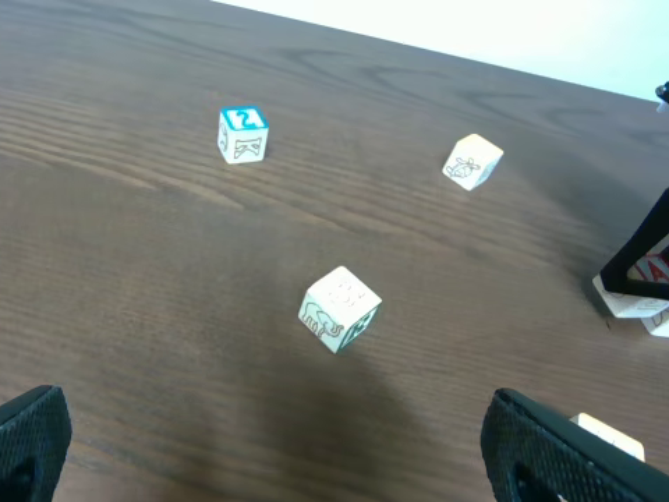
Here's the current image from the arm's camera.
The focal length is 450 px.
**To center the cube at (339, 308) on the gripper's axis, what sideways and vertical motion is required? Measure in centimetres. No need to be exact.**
right 4 cm and down 6 cm

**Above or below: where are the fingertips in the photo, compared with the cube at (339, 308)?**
below

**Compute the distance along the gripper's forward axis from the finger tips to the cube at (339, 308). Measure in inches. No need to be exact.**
about 5 in

